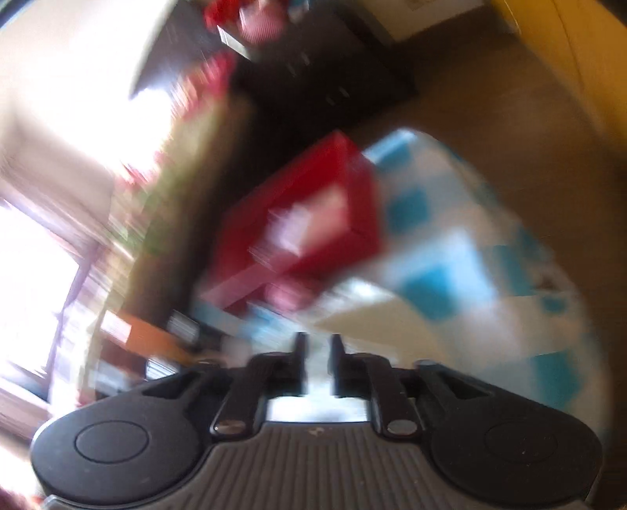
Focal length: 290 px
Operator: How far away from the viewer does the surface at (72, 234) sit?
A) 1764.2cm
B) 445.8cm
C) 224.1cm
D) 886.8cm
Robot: C
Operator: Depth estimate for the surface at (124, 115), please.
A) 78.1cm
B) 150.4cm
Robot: B
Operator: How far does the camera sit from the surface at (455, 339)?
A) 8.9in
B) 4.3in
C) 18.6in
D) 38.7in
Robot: A
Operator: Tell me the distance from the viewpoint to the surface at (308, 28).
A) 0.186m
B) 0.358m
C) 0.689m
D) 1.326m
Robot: C
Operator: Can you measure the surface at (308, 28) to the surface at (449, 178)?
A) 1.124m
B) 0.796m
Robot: B
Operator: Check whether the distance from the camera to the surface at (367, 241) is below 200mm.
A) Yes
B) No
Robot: B
